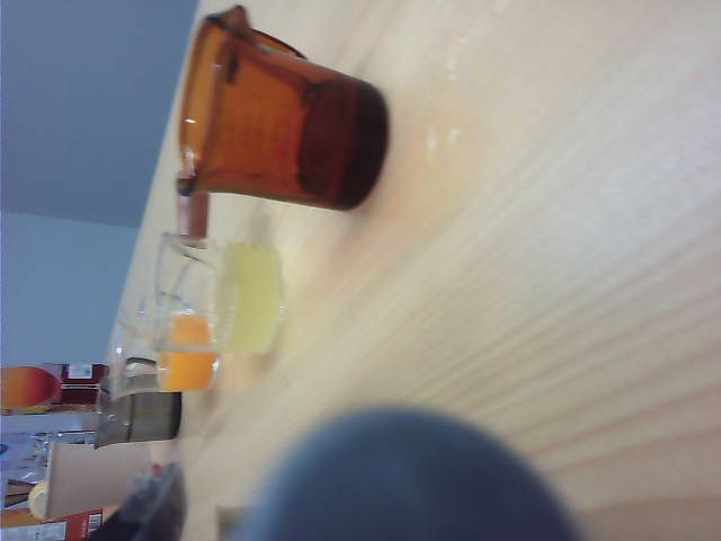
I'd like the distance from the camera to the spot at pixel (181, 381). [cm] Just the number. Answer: 34.8
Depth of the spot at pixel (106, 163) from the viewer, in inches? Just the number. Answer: 85.2
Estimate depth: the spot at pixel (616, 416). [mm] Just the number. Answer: 100
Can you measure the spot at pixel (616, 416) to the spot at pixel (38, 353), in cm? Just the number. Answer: 243.3
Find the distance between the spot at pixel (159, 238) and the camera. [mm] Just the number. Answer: 654
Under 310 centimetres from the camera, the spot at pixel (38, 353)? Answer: yes
